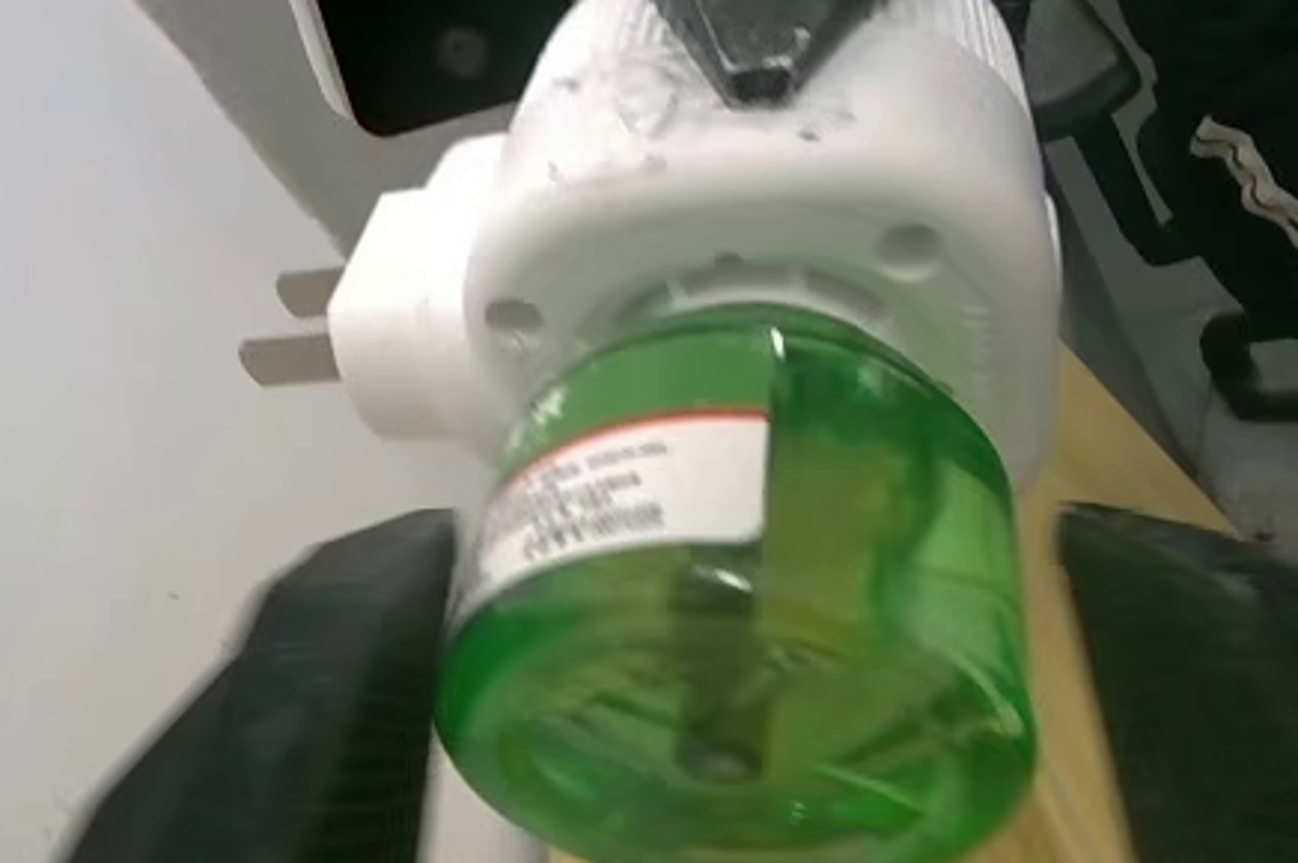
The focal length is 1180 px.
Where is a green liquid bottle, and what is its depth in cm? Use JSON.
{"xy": [817, 668], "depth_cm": 8.2}
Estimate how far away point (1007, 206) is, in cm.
9.3
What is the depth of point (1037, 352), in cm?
10.1
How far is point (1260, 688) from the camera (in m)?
0.069
